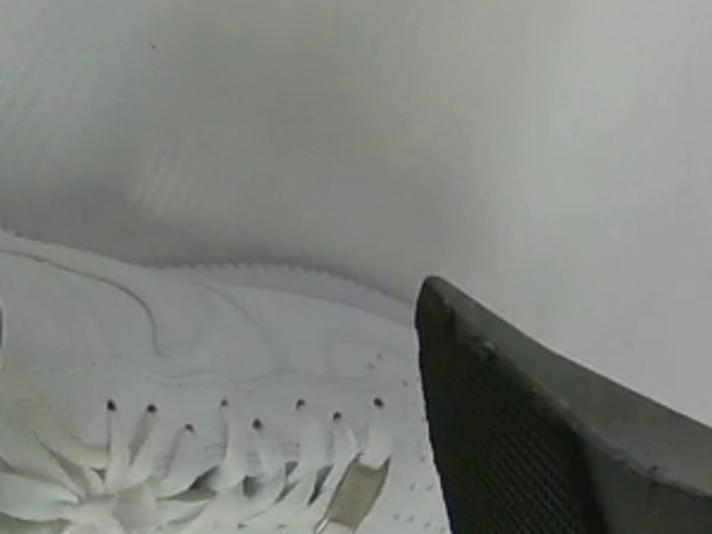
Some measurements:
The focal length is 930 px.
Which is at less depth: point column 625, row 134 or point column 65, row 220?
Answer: Point column 65, row 220.
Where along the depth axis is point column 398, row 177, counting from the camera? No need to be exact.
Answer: 328 mm.
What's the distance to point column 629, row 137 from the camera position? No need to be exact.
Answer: 360 mm.
